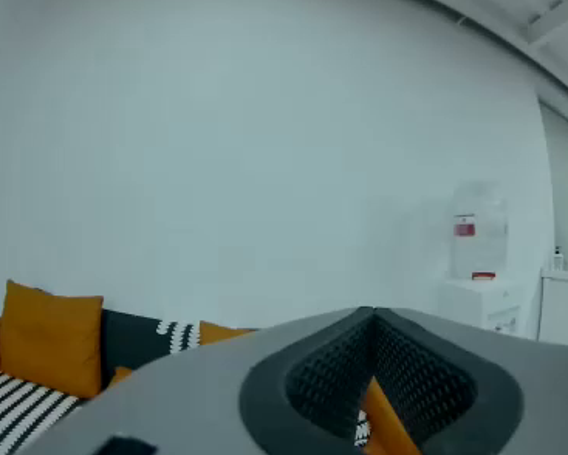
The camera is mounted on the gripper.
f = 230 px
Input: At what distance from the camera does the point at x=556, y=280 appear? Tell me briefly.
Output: 88.7 centimeters.
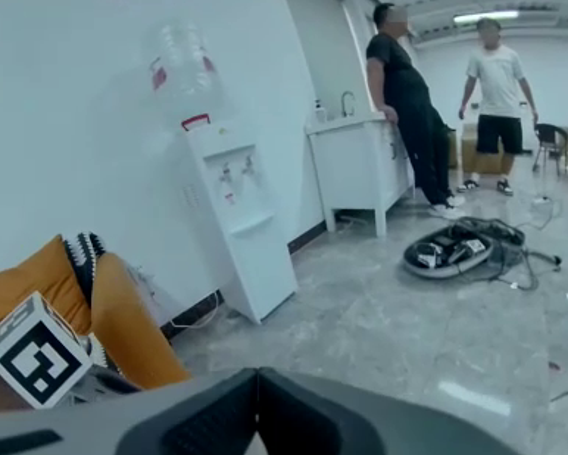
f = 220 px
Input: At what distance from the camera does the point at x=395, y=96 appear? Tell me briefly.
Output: 132.1 centimeters.
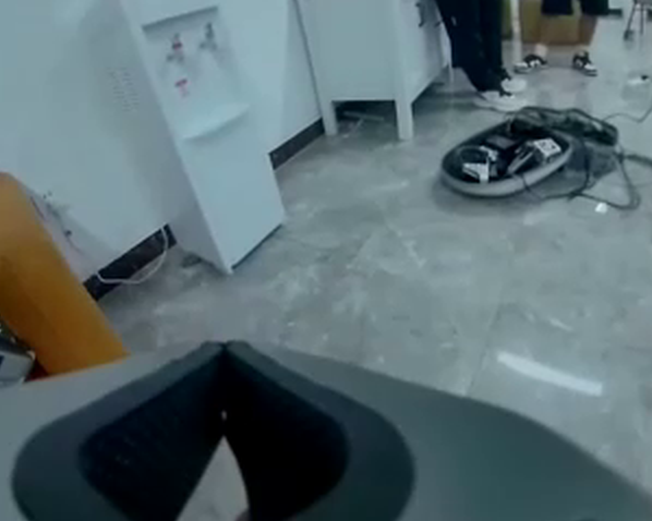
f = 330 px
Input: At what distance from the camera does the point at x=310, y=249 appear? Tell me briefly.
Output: 103.6 centimeters.
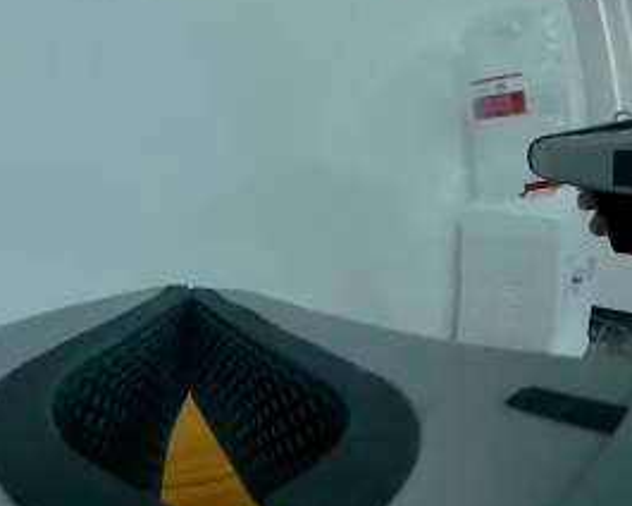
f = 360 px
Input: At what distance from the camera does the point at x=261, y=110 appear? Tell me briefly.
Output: 69.7 centimeters.
